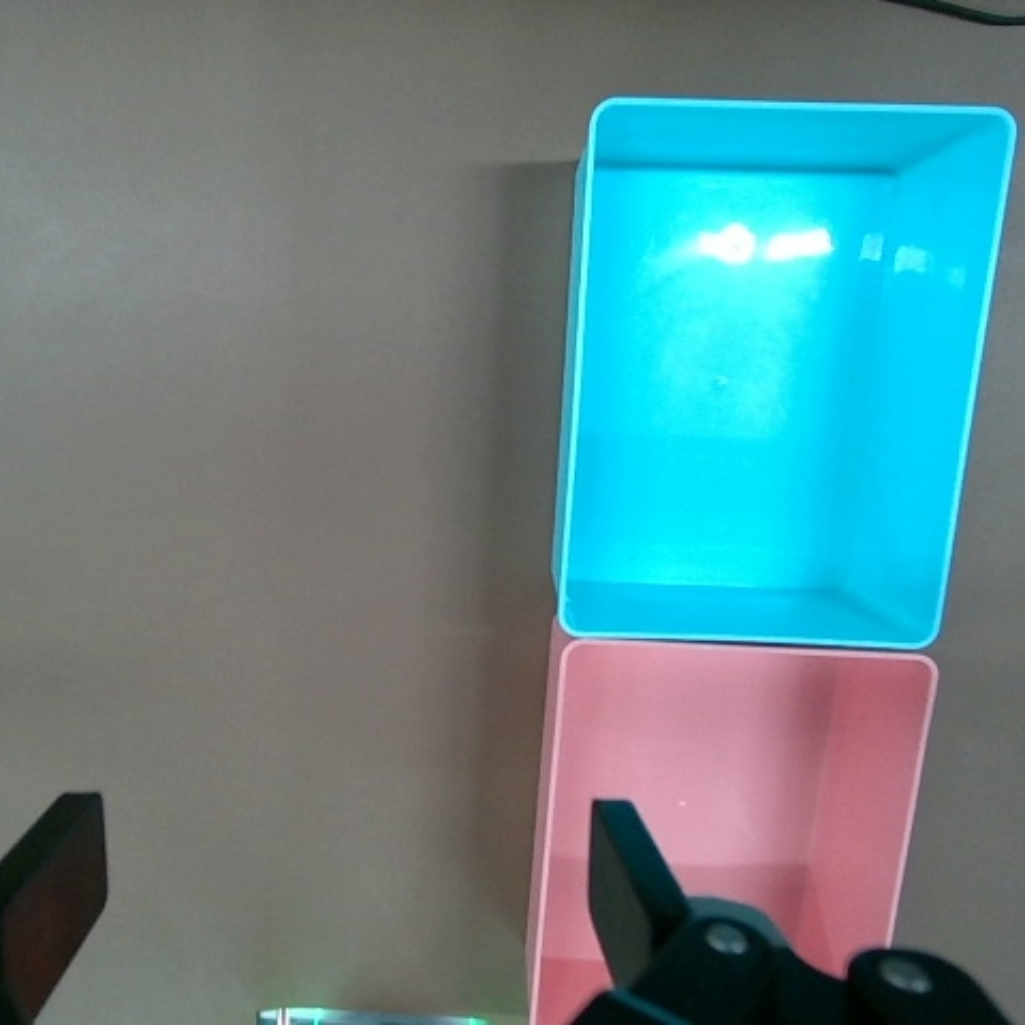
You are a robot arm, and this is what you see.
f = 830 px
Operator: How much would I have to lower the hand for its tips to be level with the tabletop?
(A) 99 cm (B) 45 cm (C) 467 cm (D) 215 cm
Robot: (B) 45 cm
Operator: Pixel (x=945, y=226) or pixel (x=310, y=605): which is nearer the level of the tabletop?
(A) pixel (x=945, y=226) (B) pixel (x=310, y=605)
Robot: (B) pixel (x=310, y=605)
